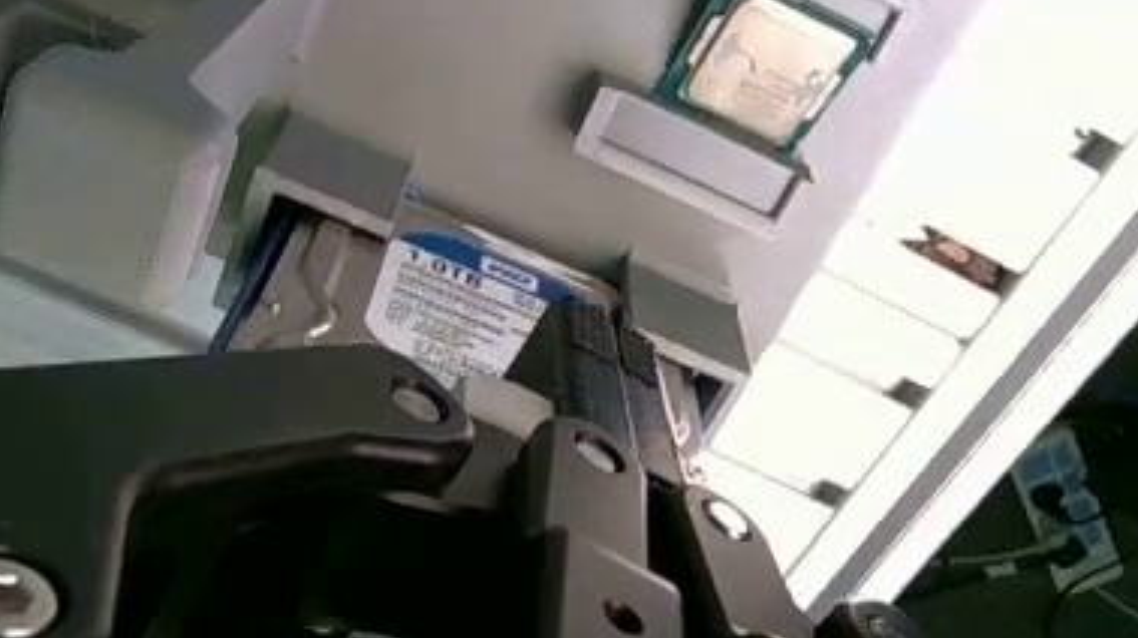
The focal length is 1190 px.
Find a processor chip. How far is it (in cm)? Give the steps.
Pixel: (772, 64)
Edges: (702, 33), (832, 96)
Apparent size = sqrt((832 - 702)^2 + (96 - 33)^2) = 144 px
True size ≈ 3.4 cm
Depth = focal length * true size / apparent size = 1190 * 3.4 / 144 = 28.1 cm
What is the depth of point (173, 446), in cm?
9.0
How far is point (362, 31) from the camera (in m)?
0.285
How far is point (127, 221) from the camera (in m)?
0.166
